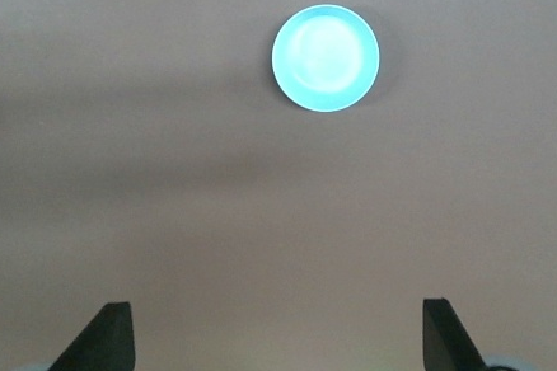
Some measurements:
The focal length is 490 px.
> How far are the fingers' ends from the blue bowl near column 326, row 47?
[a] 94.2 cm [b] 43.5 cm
[b] 43.5 cm
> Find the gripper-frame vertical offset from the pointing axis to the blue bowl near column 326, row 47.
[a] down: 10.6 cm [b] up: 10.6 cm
[b] up: 10.6 cm
